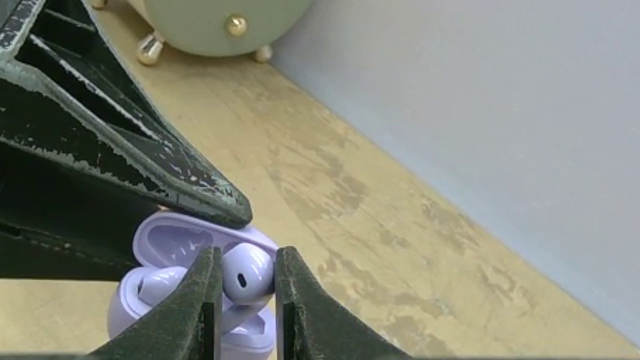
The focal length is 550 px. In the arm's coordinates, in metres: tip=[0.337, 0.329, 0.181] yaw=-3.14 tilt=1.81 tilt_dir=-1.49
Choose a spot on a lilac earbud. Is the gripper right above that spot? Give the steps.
Lilac earbud: at (246, 262)
Spot straight below the gripper: (249, 258)
Gap right in the image ~ -0.002 m
Gap up in the image ~ -0.004 m
Image right, in the arm's axes = (cos(yaw), sin(yaw)) = (cos(-3.14), sin(-3.14)) = (-1.000, -0.002)
Image up, in the arm's axes = (-sin(yaw), cos(yaw)) = (0.002, -1.000)
Move = gap right * image right + gap up * image up = -0.002 * (-1.000, -0.002) + (-0.004) * (0.002, -1.000) = (0.002, 0.004) m
Goal = tip + move = (0.337, 0.329) + (0.002, 0.004) = (0.339, 0.333) m
Distance to move = sqrt(0.002**2 + 0.004**2) = 0.004 m
Lined up (within 0.02 m)? 0.004 < 0.02, so yes
